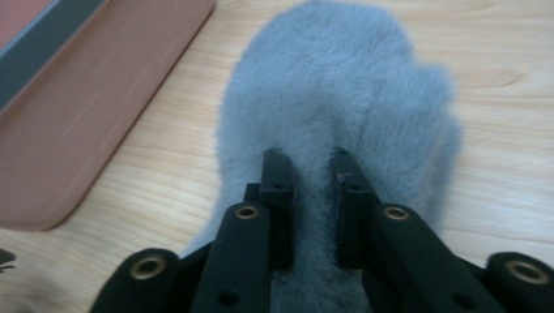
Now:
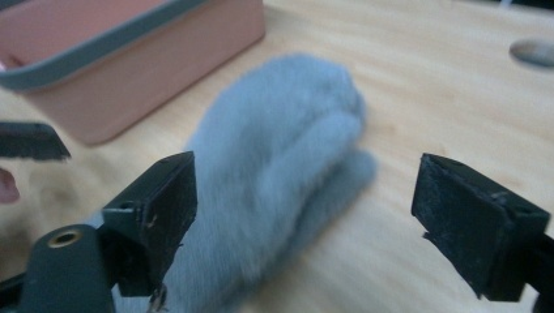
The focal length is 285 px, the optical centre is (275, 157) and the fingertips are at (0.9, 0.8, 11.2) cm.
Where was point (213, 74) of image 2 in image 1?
[172, 74]
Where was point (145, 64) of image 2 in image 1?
[79, 91]
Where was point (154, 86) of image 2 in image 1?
[105, 117]
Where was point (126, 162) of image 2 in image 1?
[112, 232]
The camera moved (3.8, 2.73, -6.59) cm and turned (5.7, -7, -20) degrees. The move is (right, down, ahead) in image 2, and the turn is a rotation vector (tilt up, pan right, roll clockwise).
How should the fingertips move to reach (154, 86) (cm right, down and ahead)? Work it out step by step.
Same point in image 1: (105, 117)
Lens distortion: small
With the camera's turn undone = (105, 117) rotated by (-5.7, 7, 20) degrees = (168, 101)
Shift in y = 101 - 86 = 15 px
Pixels from centre = 101 - 157 = -56 px
Depth = (focal length * move down - pixels from centre * move ahead) / shift = (285 * 2.73 - (-56) * (-6.59)) / 15 = (778.05 - 369.04) / 15 = 409.01 / 15 = 27.3 cm
Right of the camera = (x - centre x) * depth / focal length = (154 - 275) * 27.3 / 285 = -11.6 cm
Down from the camera = (y - centre y) * depth / focal length = (86 - 157) * 27.3 / 285 = -6.8 cm
Offset = (right, down, depth) - fingertips = (-11.6, -6.8, 27.3) - (0.9, 0.8, 11.2) = (-12.5, -7.6, 16.1) cm
Is that point where the fingertips would close? no
